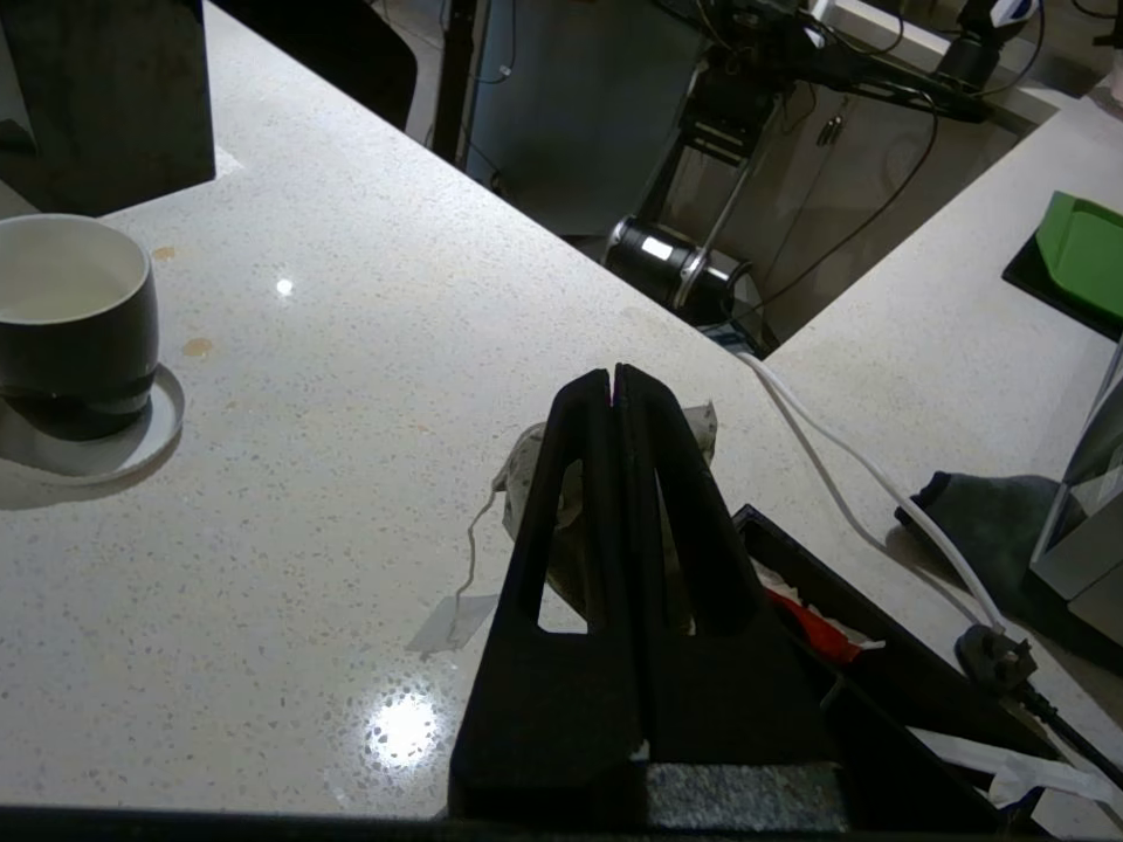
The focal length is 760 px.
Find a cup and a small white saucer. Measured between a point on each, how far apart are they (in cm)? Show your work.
Cup: pixel (41, 276), depth ~ 38.9 cm
Small white saucer: pixel (67, 463), depth ~ 40.5 cm
Gap in the image plane ~ 9.8 cm
Depth gap = 40.5 - 38.9 = 1.6 cm
Straight-line distance = sqrt(gap in the image plane**2 + depth gap**2) = sqrt(9.8**2 + 1.6**2) = 9.9 cm
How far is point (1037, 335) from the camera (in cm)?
73.9
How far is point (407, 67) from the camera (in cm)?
152.8
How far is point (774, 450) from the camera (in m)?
0.54
